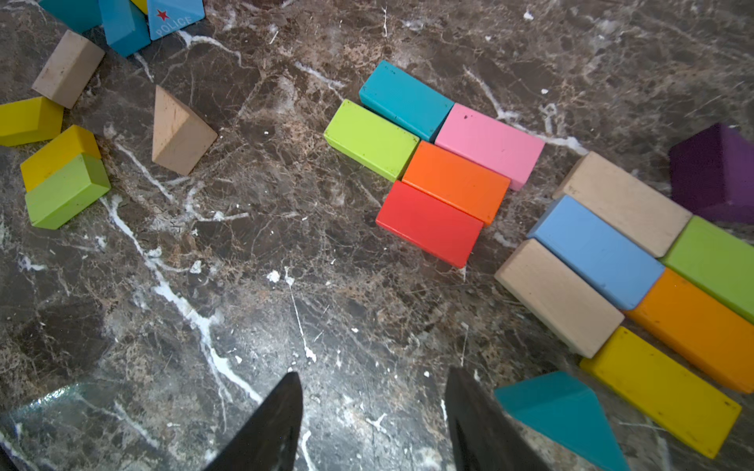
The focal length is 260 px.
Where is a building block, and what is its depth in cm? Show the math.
Pixel: (444, 179)
Edges: (411, 159), (501, 203)
Apparent size = √((501 - 411)² + (203 - 159)²) = 100 px
Real size ≈ 6.0 cm
Distance = focal length × real size / apparent size = 260 × 6.0 / 100 = 15.6 cm
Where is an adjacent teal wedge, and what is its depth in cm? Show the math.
Pixel: (558, 411)
Edges: (555, 442), (587, 386)
Apparent size = √((587 - 555)² + (442 - 386)²) = 64 px
Real size ≈ 2.9 cm
Distance = focal length × real size / apparent size = 260 × 2.9 / 64 = 11.8 cm
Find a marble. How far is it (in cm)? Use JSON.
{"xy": [285, 285], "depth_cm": 18.6}
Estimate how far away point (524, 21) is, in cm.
19.0
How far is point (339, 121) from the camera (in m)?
0.182
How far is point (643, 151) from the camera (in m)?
0.165
